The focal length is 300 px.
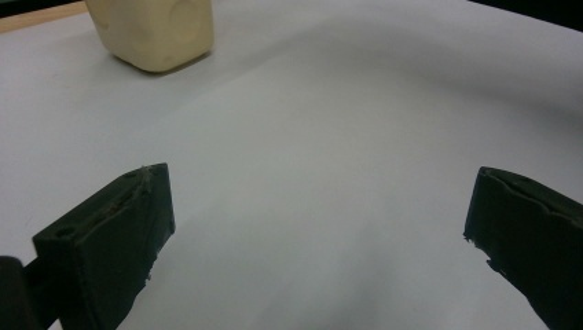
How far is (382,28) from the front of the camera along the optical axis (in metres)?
0.381

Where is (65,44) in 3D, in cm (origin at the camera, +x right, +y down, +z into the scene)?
(-22.1, -11.8, 28.9)

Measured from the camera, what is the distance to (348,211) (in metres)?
0.181

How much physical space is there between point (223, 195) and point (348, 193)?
0.078 m

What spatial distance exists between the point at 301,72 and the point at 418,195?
0.536 feet

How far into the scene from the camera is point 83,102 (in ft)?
0.755

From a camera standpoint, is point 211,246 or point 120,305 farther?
point 211,246

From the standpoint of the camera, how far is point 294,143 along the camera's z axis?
218 millimetres

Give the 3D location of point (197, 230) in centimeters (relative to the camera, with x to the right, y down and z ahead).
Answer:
(-5.2, 3.6, 16.3)

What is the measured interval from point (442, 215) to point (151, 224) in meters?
0.169

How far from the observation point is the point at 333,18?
390 mm

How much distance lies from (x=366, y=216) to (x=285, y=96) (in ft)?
0.425

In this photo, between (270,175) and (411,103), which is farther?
(411,103)

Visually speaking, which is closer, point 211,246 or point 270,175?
point 211,246

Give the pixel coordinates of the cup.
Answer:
[154,32]

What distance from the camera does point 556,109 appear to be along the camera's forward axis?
281mm

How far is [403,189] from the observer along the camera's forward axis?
0.197m

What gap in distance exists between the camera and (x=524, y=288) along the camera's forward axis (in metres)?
0.072
